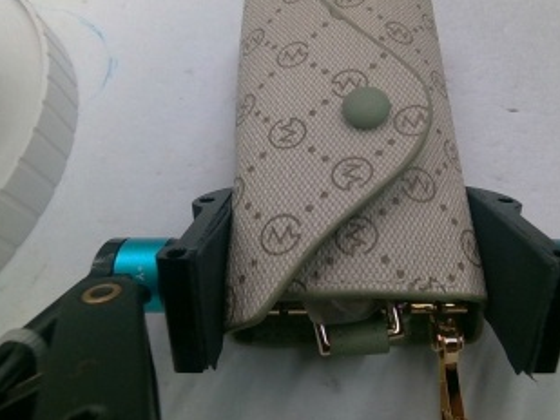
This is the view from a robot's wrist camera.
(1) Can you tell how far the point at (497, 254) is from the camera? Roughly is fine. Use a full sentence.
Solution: The distance between the lens and the point at (497, 254) is 74 mm.
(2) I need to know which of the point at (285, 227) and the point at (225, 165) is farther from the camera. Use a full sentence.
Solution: In terms of distance to the camera, between the point at (285, 227) and the point at (225, 165) the larger belongs to the point at (225, 165).
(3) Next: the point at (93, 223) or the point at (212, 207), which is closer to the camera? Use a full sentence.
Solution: Out of the point at (93, 223) and the point at (212, 207), closest to the camera is the point at (212, 207).
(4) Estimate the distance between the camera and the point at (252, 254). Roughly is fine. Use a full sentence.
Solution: The distance from the camera to the point at (252, 254) is 77 mm.
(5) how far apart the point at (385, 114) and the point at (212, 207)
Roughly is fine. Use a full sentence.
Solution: The point at (385, 114) and the point at (212, 207) sit about 42 mm from each other.
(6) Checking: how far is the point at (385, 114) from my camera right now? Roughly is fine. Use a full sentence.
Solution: The camera sees the point at (385, 114) at a depth of 82 mm.
